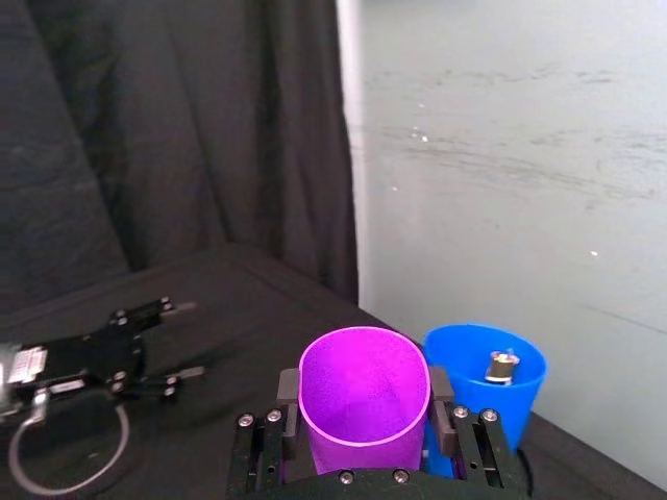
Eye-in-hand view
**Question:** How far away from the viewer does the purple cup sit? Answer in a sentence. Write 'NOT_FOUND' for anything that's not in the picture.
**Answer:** From the look of it, the purple cup is 18 centimeters from the camera.

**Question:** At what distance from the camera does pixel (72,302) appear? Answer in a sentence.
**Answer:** Pixel (72,302) has a depth from the camera of 70 centimeters.

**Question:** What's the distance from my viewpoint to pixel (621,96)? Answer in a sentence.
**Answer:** Measured from the camera, pixel (621,96) is 50 centimeters away.

